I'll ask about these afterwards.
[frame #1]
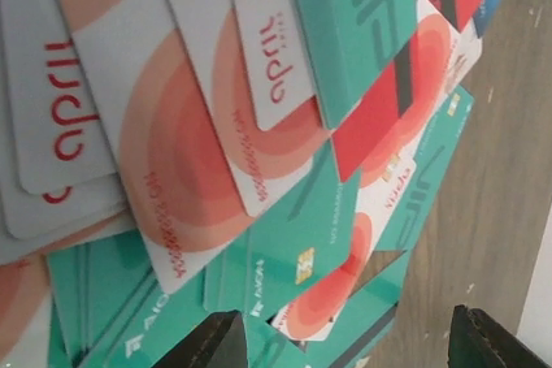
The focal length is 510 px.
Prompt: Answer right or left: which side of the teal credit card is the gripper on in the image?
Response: left

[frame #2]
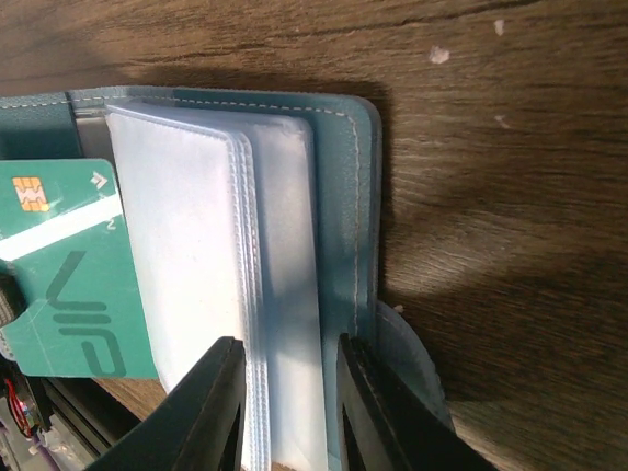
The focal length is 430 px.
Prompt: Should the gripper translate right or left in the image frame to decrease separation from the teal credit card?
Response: left

